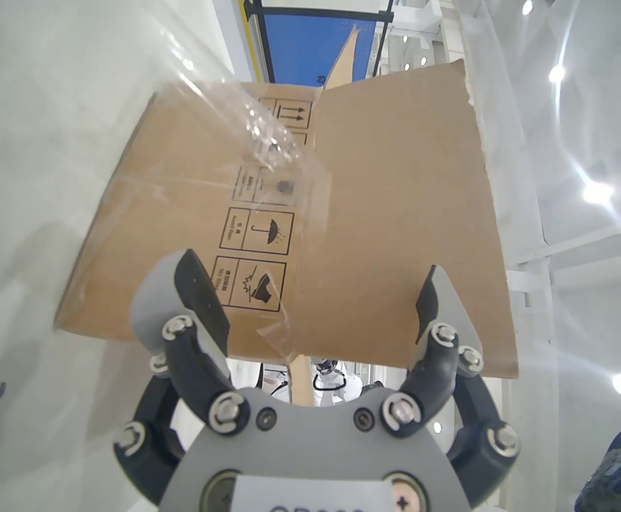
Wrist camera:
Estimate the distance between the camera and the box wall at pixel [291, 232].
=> approximately 0.161 m
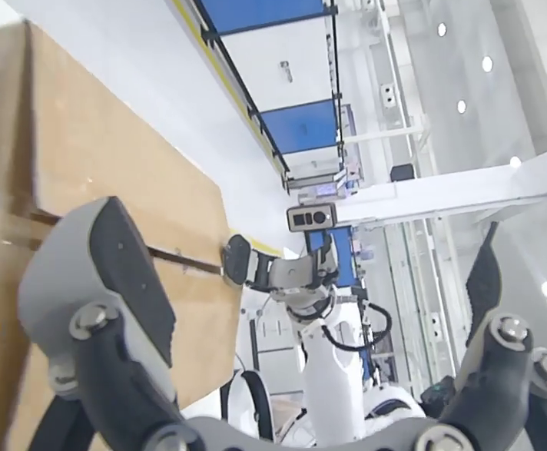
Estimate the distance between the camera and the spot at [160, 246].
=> approximately 0.307 m
